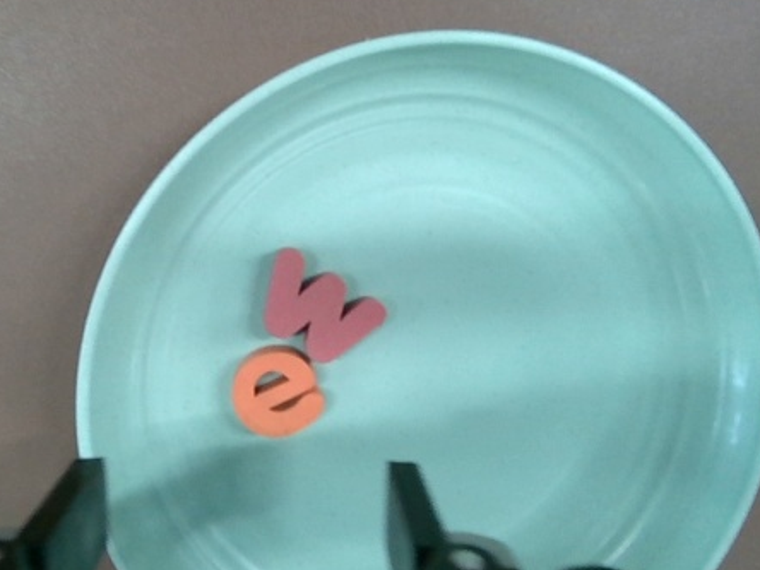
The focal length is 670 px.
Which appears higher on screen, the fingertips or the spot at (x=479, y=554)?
The fingertips are higher in the picture.

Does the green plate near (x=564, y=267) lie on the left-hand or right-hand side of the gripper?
Going by the photo, right.

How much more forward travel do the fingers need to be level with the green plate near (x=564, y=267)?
That'd be 41 mm.

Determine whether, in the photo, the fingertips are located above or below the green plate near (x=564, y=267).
The fingertips appear below the green plate near (x=564, y=267) in the photo.

